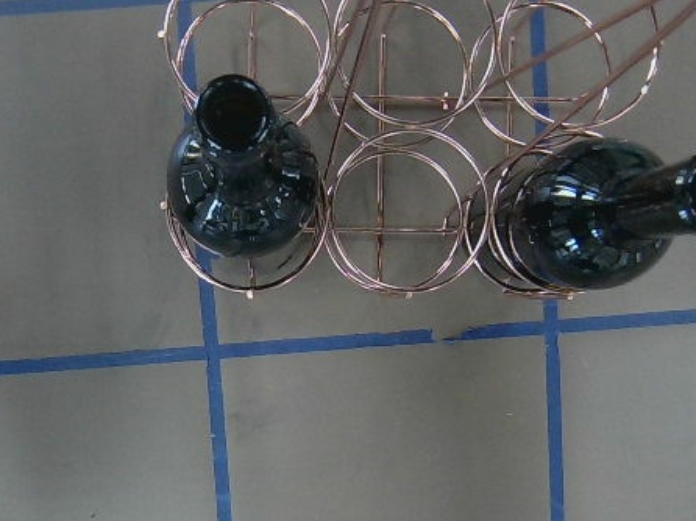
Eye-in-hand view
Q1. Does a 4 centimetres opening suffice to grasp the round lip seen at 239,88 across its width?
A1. yes

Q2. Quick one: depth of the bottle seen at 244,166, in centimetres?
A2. Estimated at 26.4 centimetres.

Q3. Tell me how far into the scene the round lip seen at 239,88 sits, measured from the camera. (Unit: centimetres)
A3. Around 23.9 centimetres.

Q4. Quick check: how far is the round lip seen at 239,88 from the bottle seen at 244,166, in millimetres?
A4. About 31 millimetres, straight-line.

